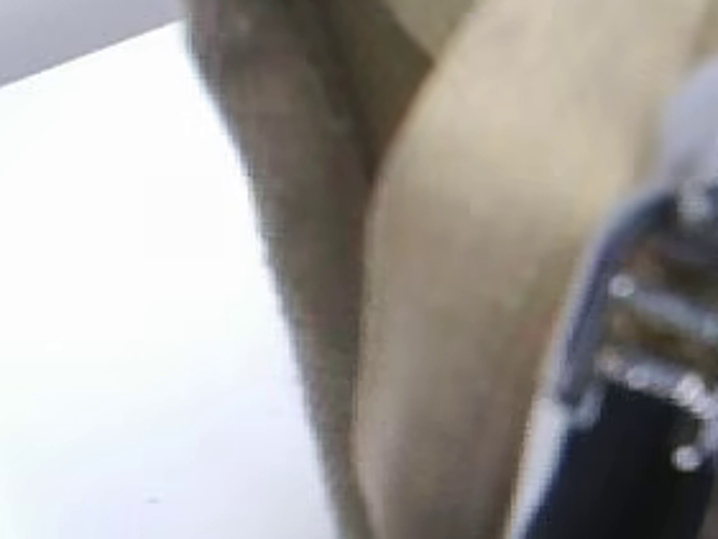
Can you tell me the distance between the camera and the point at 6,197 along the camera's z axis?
408 millimetres

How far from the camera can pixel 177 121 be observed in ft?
1.43

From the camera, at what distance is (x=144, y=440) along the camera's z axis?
326 mm

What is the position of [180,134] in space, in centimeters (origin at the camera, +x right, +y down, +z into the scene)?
(-6.0, -4.6, 43.0)

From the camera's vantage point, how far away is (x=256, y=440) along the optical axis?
324 mm

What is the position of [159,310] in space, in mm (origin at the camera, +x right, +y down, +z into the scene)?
(-56, 12, 365)

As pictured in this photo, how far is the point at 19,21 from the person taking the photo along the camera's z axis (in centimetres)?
49.7

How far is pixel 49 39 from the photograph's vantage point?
1.668 ft

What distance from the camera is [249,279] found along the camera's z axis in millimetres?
372

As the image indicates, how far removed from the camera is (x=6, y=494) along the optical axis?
0.32 metres
